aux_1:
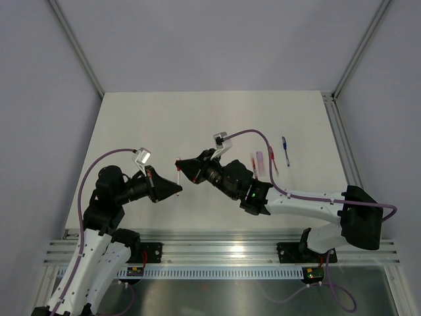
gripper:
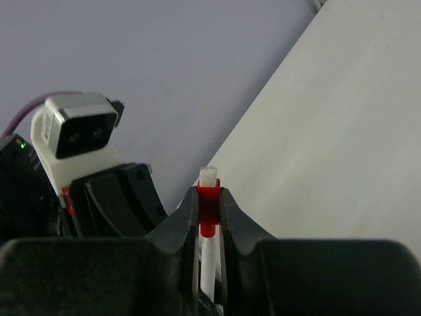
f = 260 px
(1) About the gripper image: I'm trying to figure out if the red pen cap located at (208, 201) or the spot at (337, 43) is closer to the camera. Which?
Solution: Should be the red pen cap located at (208, 201).
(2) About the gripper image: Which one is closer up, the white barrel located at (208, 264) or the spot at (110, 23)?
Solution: I'd say the white barrel located at (208, 264).
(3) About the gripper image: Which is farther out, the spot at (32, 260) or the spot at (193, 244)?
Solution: The spot at (193, 244) is further away.
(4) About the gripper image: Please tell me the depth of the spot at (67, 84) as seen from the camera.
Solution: Roughly 52.4 cm.
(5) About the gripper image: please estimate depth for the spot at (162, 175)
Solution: Roughly 67.8 cm from the viewpoint.
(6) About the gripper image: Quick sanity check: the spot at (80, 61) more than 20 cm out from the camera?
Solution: Yes.
